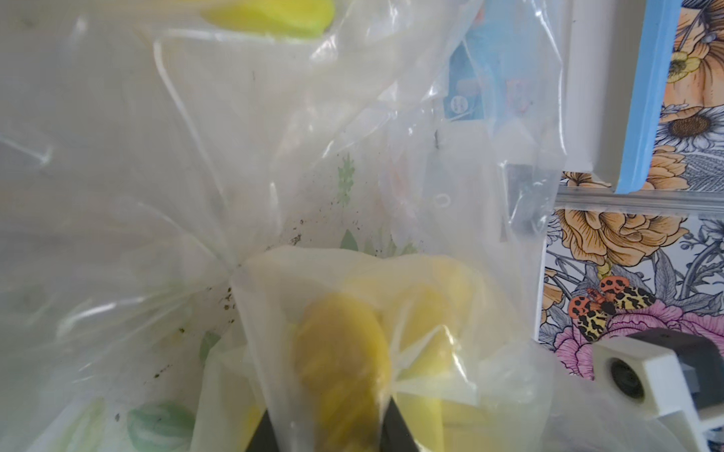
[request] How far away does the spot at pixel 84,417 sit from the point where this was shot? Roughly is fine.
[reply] 11 centimetres.
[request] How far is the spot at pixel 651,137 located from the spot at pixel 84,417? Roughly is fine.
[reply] 38 centimetres.
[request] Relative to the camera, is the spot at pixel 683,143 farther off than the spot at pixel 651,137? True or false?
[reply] True.
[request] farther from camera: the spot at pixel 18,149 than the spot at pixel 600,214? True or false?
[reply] False.
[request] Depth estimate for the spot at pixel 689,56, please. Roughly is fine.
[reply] 55 centimetres.
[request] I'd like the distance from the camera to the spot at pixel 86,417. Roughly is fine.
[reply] 11 centimetres.
